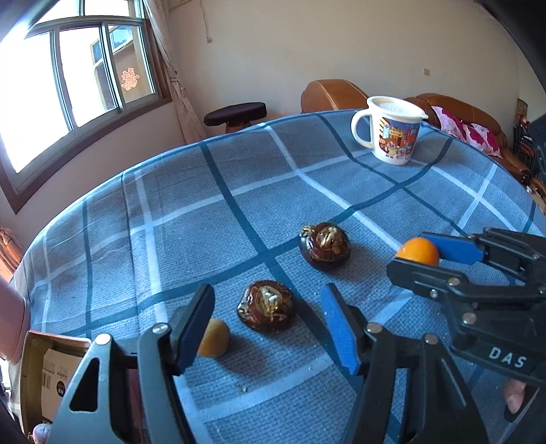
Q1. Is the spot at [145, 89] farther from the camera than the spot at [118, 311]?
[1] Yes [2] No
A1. 1

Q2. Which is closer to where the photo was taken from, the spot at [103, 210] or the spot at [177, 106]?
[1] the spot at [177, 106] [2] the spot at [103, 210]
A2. 2

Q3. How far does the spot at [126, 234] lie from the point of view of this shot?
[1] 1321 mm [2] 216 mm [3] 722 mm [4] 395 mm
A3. 2

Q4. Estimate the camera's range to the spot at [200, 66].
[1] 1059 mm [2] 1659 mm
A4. 2

